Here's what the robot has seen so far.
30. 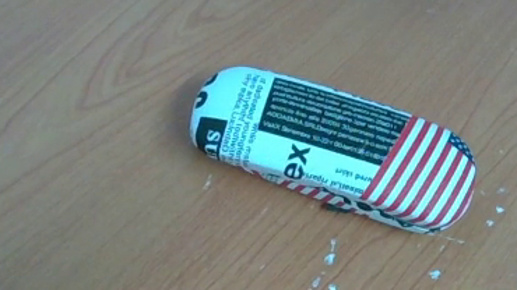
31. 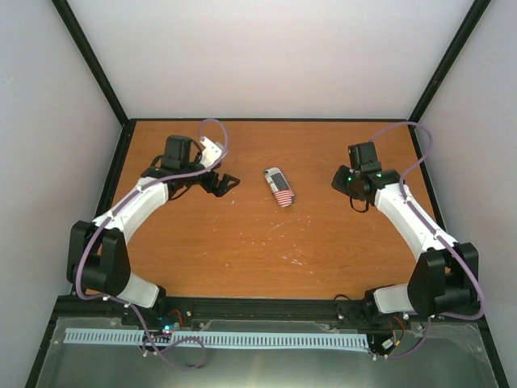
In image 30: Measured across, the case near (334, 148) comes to 6 centimetres.
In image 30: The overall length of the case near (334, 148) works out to 16 centimetres.
